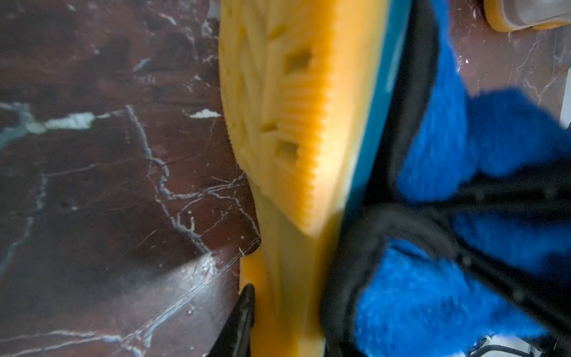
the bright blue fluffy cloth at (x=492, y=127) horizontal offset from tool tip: 0.056 m to the right
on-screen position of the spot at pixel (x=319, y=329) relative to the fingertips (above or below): below
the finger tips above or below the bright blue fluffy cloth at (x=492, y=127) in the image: below
